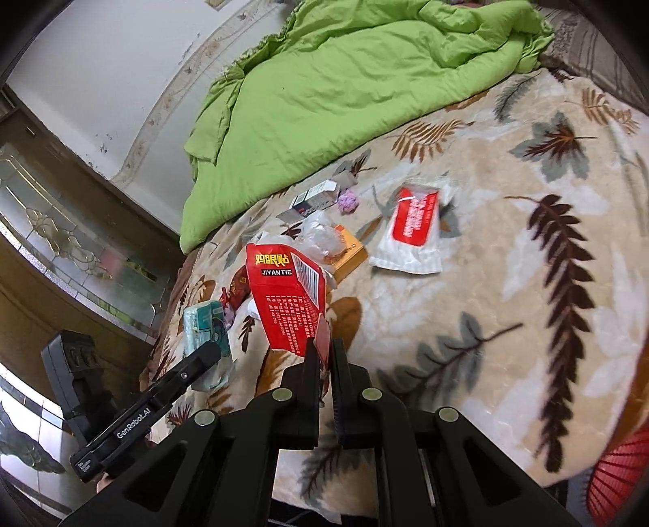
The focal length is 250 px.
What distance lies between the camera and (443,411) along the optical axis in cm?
6.6

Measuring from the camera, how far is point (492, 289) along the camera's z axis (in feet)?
0.532

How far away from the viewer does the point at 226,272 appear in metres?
0.512

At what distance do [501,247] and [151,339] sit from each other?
1158 mm

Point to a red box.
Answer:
(284, 300)

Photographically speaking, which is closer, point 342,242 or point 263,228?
point 342,242

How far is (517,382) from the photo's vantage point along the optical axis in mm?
117

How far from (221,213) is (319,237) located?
0.498m

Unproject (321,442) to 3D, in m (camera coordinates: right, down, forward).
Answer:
(0.001, 0.142, 0.185)

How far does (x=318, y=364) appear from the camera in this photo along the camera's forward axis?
102mm

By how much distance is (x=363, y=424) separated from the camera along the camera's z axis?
6.8cm

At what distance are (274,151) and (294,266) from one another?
1.650 ft

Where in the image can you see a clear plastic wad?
(321,235)

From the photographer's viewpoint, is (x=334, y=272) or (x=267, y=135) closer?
(x=334, y=272)

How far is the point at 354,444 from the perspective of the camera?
6.5 cm

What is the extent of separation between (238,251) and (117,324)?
2.394 feet

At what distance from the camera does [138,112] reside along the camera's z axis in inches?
27.10

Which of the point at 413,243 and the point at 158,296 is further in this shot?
the point at 158,296

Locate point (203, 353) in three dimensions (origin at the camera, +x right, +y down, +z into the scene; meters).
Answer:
(-0.092, 0.058, 0.175)
